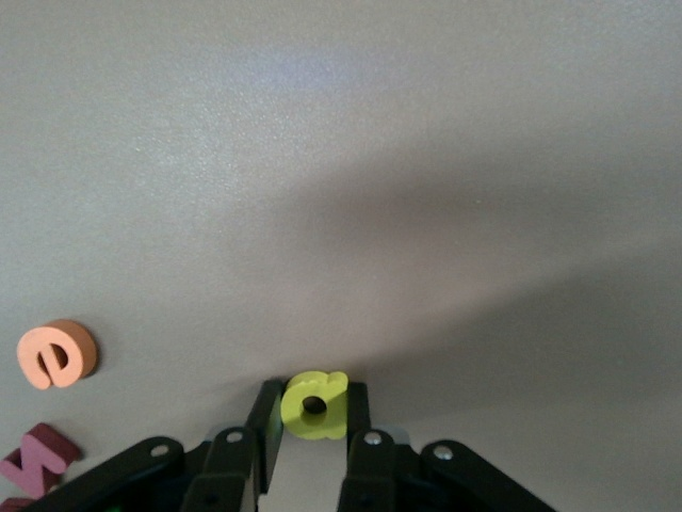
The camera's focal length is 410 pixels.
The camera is 146 millimetres above the table.
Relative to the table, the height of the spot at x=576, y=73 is 0 millimetres.
